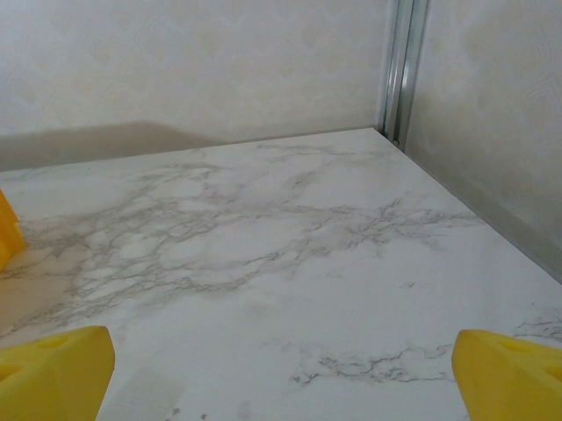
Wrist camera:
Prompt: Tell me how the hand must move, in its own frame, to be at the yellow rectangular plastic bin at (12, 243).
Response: 22 centimetres left, 7 centimetres down, 18 centimetres forward

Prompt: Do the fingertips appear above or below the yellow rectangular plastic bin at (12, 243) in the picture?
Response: below

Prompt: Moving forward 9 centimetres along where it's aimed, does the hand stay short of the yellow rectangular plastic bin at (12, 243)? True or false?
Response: true

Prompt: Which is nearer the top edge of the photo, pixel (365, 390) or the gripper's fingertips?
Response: the gripper's fingertips

